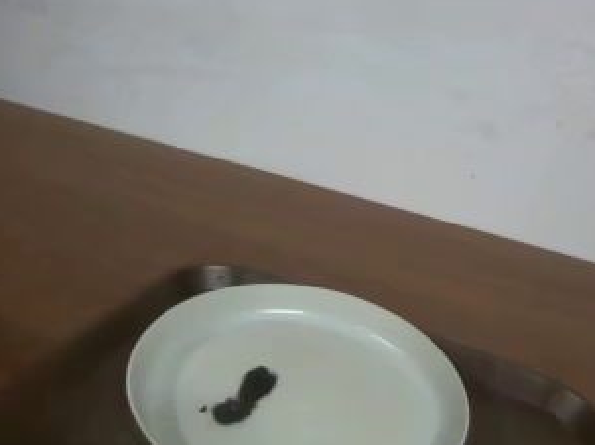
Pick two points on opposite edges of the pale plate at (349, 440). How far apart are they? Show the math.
Actual span ≈ 18.8 cm
Edges: (131, 403), (465, 403)
Apparent span = 465 - 131 = 334 px
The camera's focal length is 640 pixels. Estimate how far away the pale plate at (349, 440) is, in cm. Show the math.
Depth = focal length × actual span / apparent span = 640 × 18.8 / 334 = 36.0 cm
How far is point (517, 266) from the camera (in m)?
0.564
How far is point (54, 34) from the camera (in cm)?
70.8
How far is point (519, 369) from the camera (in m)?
0.404
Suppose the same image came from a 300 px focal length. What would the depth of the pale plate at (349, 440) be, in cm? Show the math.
Depth = focal length × actual span / apparent span = 300 × 18.8 / 334 = 16.9 cm
